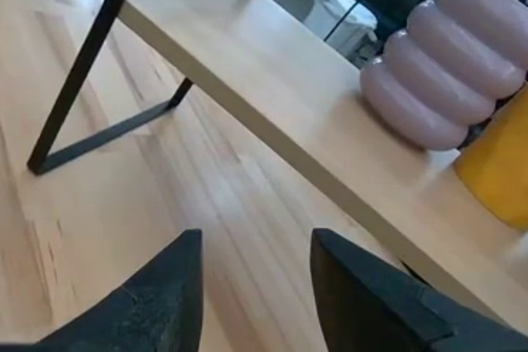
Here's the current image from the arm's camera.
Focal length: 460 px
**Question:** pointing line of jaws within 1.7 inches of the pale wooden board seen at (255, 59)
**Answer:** Yes

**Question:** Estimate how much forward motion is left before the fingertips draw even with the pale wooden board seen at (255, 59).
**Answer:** The pale wooden board seen at (255, 59) lies ahead of the gripper tips, along the gripper axis, by 7.8 inches.

